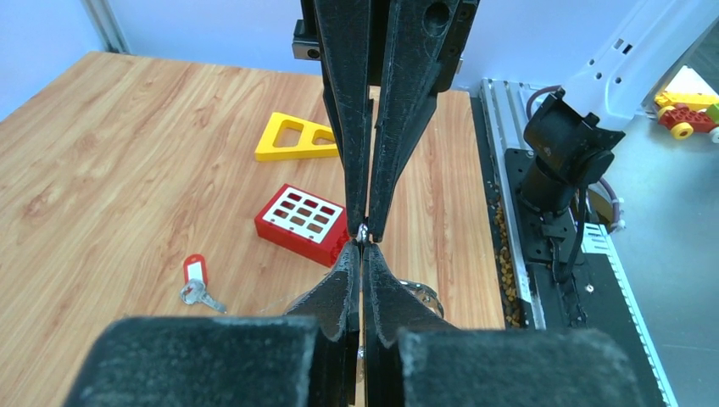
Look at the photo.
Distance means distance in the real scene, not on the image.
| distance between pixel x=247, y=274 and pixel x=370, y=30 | 332 mm |
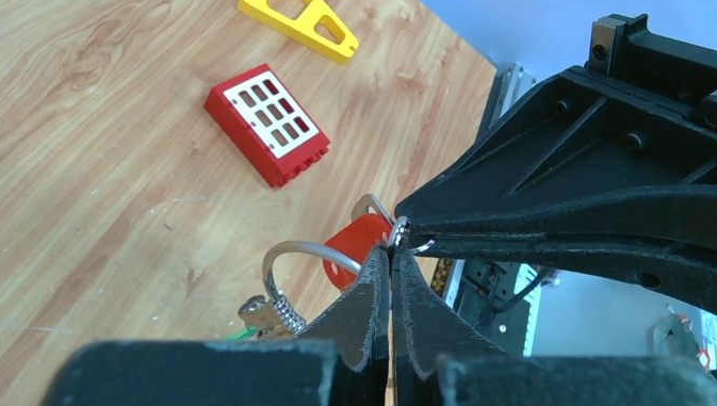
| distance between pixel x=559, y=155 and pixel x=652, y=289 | 52 mm |
